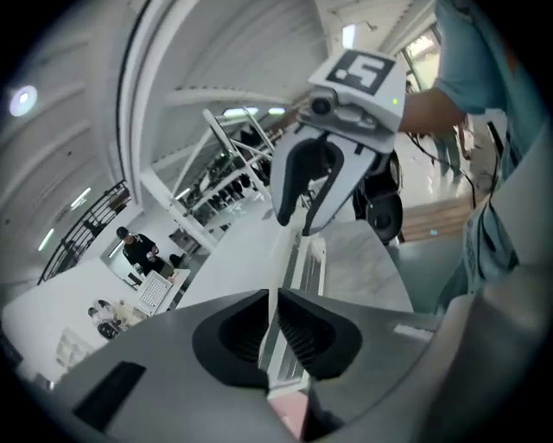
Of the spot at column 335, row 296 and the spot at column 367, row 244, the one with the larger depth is the spot at column 367, row 244.
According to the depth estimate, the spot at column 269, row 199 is 4 ft from the camera.
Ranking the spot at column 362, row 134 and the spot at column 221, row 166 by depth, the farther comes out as the spot at column 221, row 166.
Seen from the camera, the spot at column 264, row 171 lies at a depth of 6 ft.
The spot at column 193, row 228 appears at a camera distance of 8 ft.
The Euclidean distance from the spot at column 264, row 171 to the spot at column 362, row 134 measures 6 ft.
